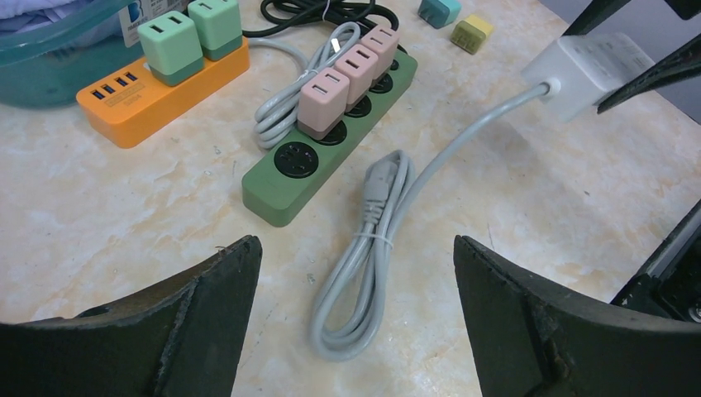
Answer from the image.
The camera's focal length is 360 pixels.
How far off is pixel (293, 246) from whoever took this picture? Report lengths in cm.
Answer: 29 centimeters
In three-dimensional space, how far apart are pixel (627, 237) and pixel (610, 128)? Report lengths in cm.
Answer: 17 centimeters
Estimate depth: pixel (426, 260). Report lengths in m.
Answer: 0.31 meters
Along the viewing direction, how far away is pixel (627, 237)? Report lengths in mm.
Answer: 368 millimeters
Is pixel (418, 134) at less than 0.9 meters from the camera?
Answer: yes
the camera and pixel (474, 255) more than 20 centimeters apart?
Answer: no
